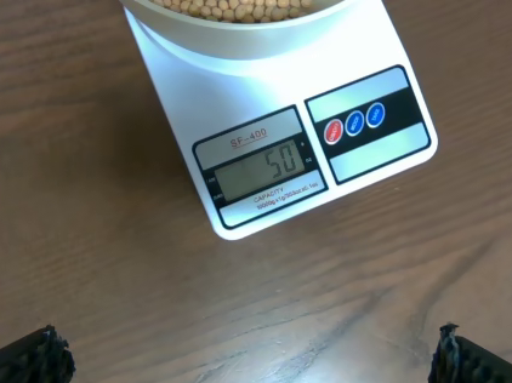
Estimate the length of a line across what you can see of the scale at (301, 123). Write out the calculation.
Real size ≈ 14.9 cm
Edge pixels: (173, 129), (398, 38)
Apparent size = √((398 − 173)² + (129 − 38)²) = 243 px
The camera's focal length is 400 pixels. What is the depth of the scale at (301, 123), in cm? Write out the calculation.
Depth = focal length × real size / apparent size = 400 × 14.9 / 243 = 24.5 cm
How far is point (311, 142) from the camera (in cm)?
23.6
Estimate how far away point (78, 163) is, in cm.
24.5
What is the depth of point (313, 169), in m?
0.237
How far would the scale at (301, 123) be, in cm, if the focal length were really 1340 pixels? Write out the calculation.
Depth = focal length × real size / apparent size = 1340 × 14.9 / 243 = 82.2 cm
